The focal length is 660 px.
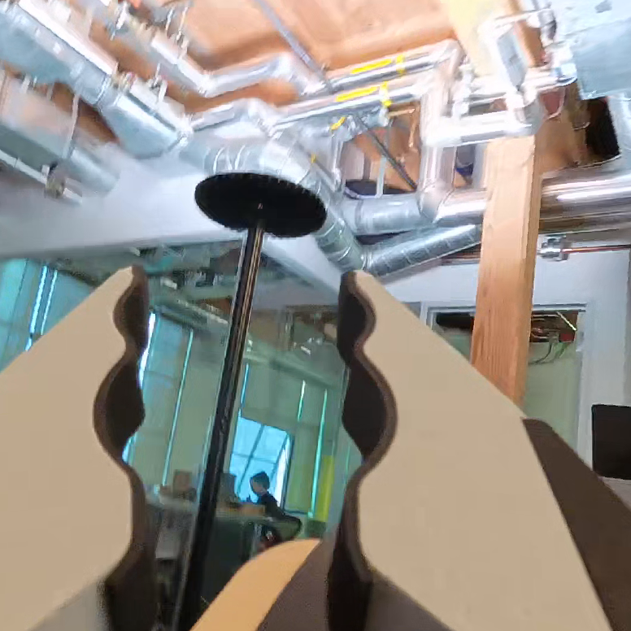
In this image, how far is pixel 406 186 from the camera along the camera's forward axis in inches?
169.01

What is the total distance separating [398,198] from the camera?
3774 millimetres

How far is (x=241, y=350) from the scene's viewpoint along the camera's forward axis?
187.1cm

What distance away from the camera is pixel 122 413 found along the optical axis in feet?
0.32

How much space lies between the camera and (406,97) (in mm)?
2939

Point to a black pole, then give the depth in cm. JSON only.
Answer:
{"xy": [228, 406], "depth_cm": 182.5}

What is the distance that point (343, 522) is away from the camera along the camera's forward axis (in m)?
0.08

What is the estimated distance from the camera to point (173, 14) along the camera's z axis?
11.042 feet
